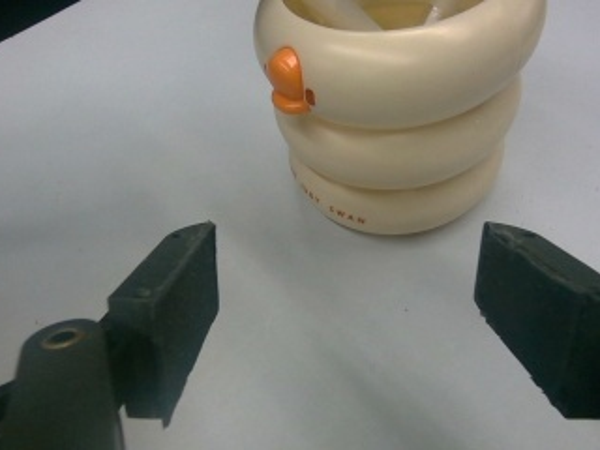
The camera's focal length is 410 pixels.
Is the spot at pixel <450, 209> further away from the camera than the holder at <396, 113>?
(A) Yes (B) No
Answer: (A)
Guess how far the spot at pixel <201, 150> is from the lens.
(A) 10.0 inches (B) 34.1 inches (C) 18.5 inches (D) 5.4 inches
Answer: (A)
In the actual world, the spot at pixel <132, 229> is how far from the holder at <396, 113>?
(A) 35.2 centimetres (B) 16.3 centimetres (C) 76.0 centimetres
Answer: (B)
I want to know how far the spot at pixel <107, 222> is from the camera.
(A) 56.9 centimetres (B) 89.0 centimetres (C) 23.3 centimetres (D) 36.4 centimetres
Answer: (C)
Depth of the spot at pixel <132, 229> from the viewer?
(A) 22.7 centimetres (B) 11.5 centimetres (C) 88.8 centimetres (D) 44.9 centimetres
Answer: (A)
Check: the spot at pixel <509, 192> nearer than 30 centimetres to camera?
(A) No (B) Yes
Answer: (B)
